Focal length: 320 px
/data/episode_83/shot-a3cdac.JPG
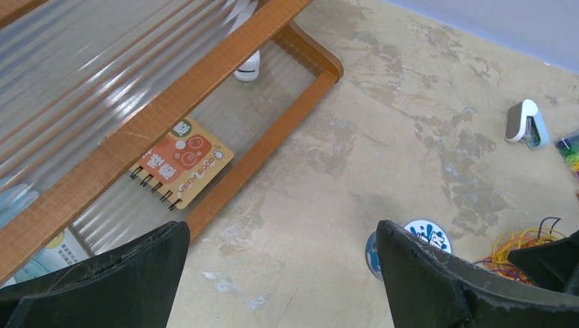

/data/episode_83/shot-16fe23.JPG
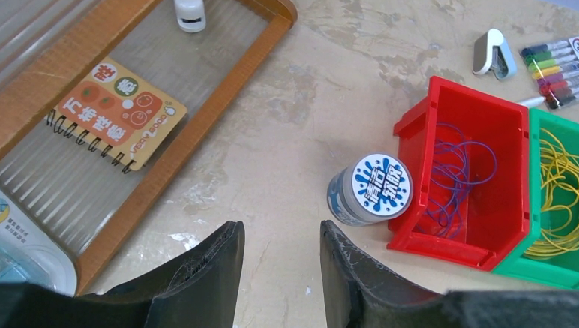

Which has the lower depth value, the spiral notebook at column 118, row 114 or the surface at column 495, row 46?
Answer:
The spiral notebook at column 118, row 114.
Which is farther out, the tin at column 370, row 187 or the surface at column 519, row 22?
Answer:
The surface at column 519, row 22.
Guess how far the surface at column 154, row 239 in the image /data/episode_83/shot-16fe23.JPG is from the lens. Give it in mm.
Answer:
313 mm.
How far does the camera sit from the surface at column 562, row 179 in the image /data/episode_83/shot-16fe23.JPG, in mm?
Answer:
371 mm.
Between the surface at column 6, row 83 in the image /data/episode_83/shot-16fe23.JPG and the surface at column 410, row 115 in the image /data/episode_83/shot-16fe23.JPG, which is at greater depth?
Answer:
The surface at column 410, row 115 in the image /data/episode_83/shot-16fe23.JPG.
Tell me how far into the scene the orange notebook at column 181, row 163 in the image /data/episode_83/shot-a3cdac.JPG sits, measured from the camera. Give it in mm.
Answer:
328 mm.
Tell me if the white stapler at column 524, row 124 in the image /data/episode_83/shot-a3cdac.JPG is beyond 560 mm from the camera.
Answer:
No.
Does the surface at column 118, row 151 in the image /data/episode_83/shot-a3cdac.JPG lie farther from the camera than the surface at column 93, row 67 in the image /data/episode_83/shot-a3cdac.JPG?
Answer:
No.
